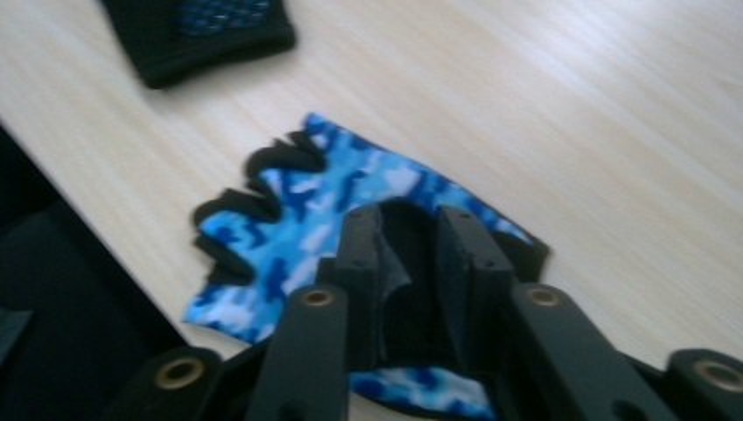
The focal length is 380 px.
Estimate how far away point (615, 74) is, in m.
0.19
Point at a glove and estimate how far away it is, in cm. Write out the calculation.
Location: (181, 35)
Endpoints: (121, 43), (293, 43)
Apparent span = 293 − 121 = 172 px
True span ≈ 7.1 cm
Depth = focal length × true span / apparent span = 380 × 7.1 / 172 = 15.7 cm
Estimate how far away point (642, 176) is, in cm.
16.9
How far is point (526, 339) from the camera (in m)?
0.06
